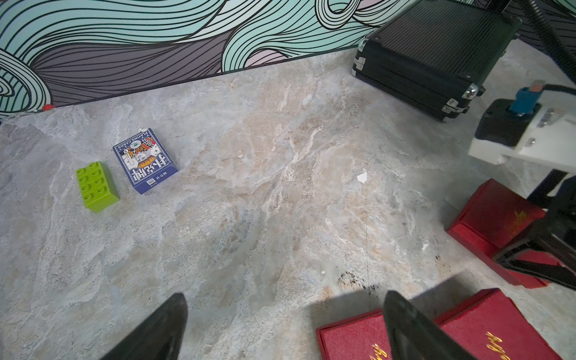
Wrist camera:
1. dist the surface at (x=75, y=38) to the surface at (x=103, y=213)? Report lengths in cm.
roughly 29.2 cm
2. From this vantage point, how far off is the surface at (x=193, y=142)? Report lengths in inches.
Depth: 13.3 in.
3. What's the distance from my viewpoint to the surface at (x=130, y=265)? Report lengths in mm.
Somewhere near 243 mm.
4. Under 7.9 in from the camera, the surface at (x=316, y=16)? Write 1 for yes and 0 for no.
0
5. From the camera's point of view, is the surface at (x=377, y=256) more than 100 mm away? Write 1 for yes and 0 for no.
1
